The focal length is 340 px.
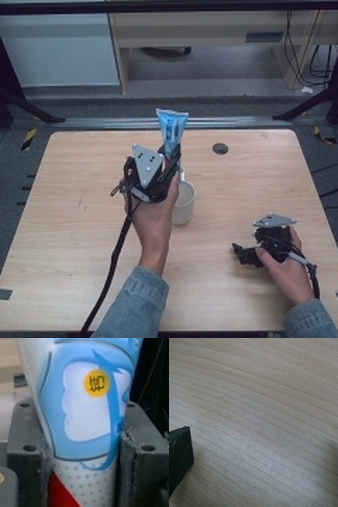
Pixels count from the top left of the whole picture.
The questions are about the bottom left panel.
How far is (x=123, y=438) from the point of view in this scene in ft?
0.281

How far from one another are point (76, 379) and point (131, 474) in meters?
0.025

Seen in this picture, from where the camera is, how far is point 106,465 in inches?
3.45

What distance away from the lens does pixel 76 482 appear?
0.086 m

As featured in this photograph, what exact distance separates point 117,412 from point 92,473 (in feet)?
0.053

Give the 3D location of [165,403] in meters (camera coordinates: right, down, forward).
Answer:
(0.367, -0.090, 1.653)

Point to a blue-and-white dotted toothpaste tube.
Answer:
(84,375)

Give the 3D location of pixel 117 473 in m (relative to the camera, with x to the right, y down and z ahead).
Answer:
(0.008, 0.013, 0.091)

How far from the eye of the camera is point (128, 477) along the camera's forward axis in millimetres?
83

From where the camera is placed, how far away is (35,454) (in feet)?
0.253

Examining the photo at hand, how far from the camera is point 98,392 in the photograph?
83 millimetres

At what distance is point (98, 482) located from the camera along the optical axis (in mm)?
88

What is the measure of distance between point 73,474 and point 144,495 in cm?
1.7

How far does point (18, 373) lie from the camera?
1.572 meters
